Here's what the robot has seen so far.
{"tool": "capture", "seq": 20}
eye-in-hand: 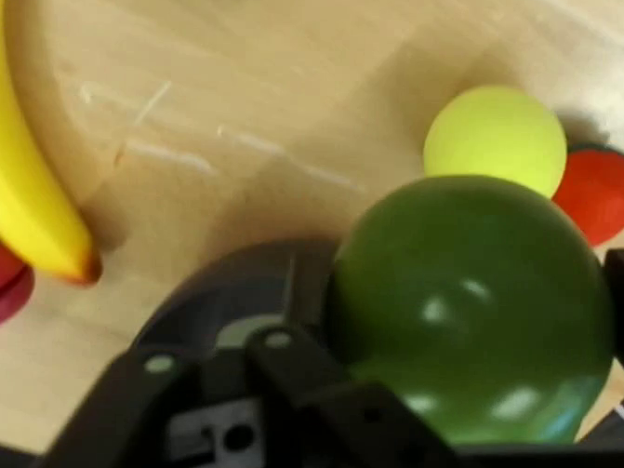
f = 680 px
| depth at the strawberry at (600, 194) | 29.5 centimetres |
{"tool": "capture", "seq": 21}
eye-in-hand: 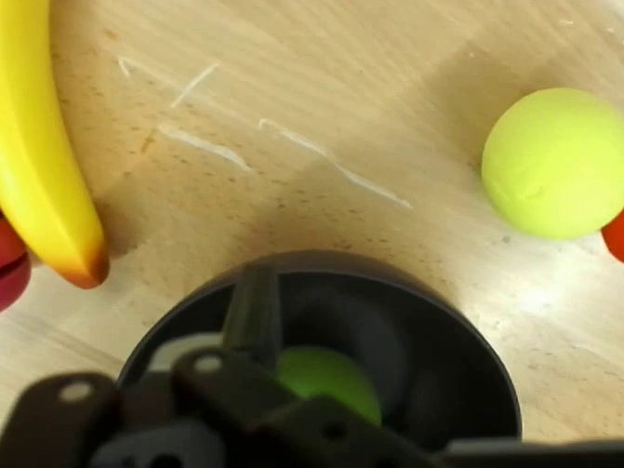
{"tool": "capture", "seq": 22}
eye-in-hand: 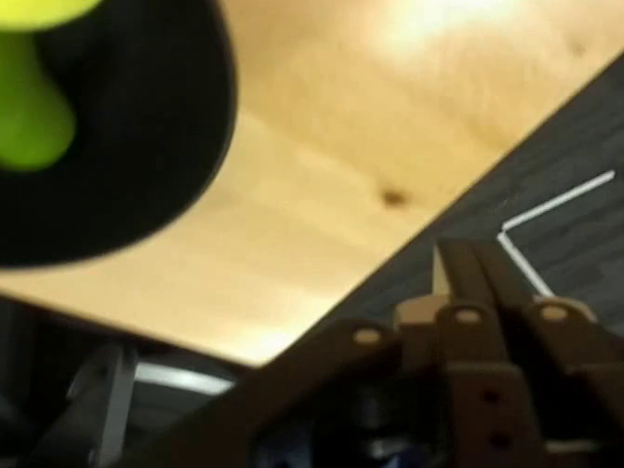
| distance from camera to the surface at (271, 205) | 31.4 centimetres |
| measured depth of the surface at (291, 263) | 34.2 centimetres |
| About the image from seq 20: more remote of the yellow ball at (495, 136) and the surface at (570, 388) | the yellow ball at (495, 136) |
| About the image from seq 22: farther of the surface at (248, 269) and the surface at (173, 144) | the surface at (248, 269) |
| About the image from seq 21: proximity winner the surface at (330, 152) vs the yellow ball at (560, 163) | the yellow ball at (560, 163) |
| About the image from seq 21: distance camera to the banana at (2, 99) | 26.5 centimetres |
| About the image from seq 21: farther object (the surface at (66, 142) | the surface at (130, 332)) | the surface at (130, 332) |
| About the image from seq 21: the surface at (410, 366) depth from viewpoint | 32.6 centimetres |
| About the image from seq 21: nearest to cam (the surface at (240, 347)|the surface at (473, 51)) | the surface at (240, 347) |
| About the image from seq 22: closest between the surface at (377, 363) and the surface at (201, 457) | the surface at (201, 457) |
